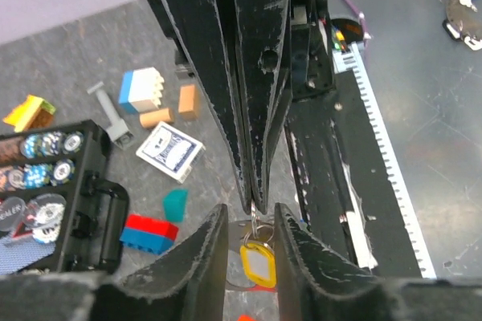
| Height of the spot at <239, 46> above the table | 33.1 centimeters. |
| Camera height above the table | 43.5 centimeters. |
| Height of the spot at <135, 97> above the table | 3.2 centimeters. |
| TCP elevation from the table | 29.6 centimeters. |
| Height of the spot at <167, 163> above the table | 1.8 centimeters. |
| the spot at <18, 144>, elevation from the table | 6.6 centimeters. |
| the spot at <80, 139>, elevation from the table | 5.2 centimeters. |
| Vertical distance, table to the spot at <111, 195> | 2.6 centimeters. |
